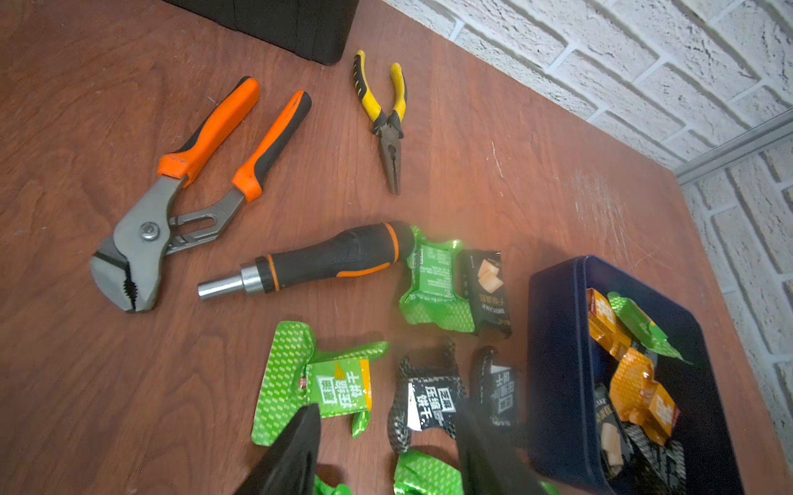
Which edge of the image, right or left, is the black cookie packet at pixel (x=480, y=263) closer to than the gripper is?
Right
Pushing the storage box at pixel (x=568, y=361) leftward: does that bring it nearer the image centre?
Yes
